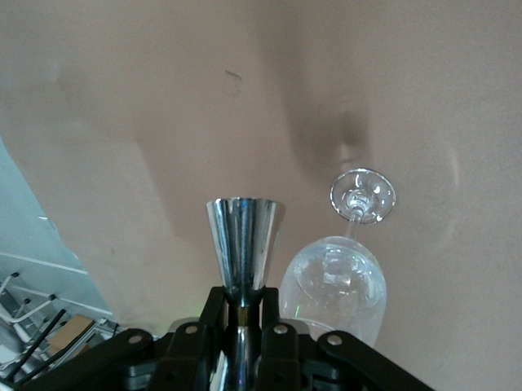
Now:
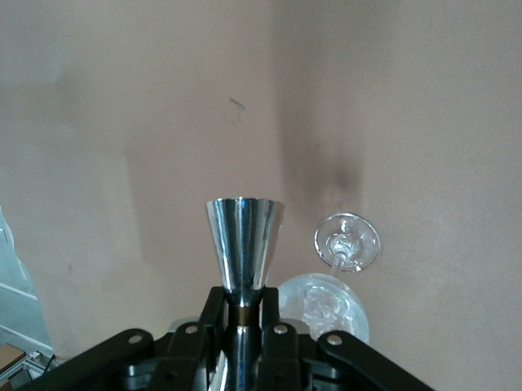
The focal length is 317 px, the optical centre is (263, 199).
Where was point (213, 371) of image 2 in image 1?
moved
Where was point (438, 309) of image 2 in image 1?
[459, 248]
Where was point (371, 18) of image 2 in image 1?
out of view
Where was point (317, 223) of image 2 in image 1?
[331, 182]
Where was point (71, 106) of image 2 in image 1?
[76, 102]
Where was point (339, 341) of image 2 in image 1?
on the gripper
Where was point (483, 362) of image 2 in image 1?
[507, 292]
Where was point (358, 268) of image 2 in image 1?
[376, 219]
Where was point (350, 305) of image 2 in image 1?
[366, 264]
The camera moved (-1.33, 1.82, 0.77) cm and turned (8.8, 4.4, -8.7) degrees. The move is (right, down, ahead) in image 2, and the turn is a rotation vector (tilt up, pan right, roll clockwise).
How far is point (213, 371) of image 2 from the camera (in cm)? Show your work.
Same point in image 1: it moved, so can't triangulate
Depth by eye: about 12.8 cm
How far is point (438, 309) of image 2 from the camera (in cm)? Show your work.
Same point in image 1: (459, 248)
Lens distortion: small
With the camera's turn undone = (459, 248) rotated by (-8.8, -4.4, 8.7) degrees = (421, 324)
Disparity in x = 421 - 438 = -17 px
Pixels from centre = 421 - 263 = 158 px
Depth = (focal length * move right - pixels from centre * move ahead) / disparity = (317 * (-1.33) - 158 * 0.77) / (-17) = (-421.61 - 121.66) / (-17) = -543.27 / (-17) = 32.0 cm
